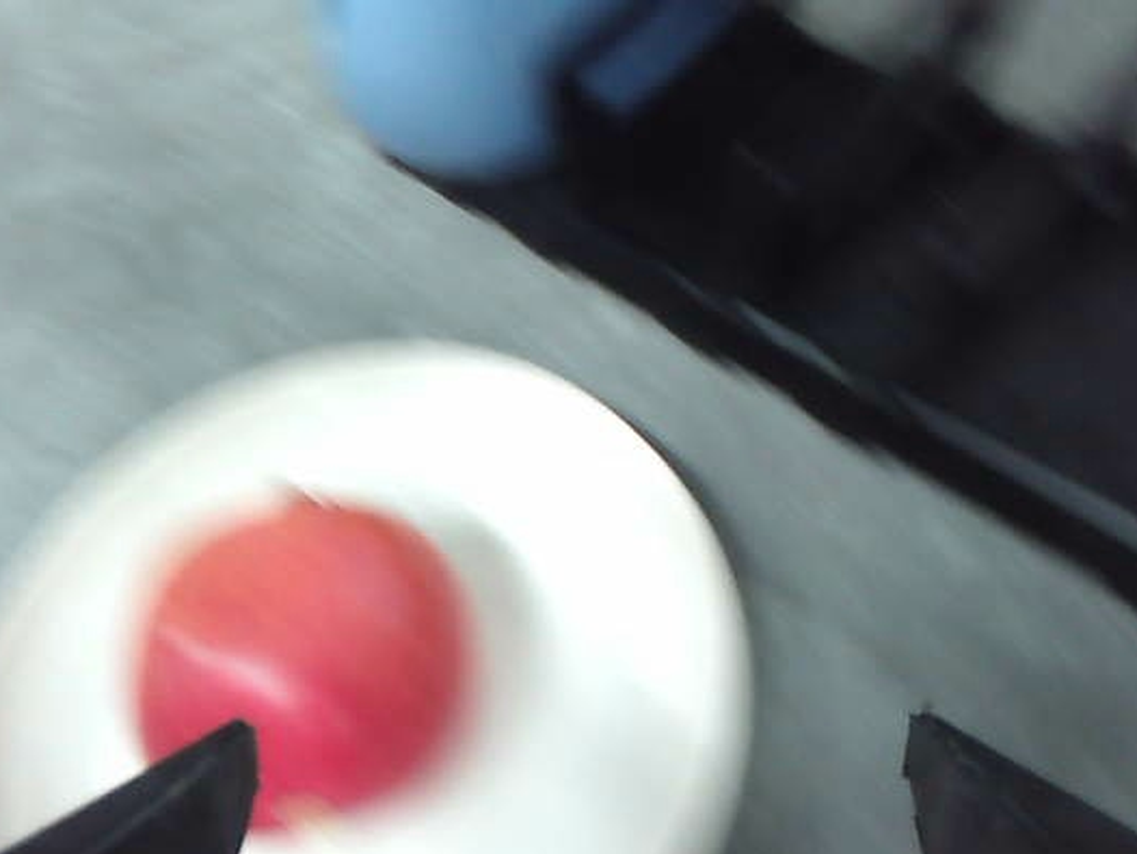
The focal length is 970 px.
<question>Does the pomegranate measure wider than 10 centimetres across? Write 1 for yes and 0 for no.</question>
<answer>0</answer>
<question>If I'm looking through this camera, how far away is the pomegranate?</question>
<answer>19.1 centimetres.</answer>
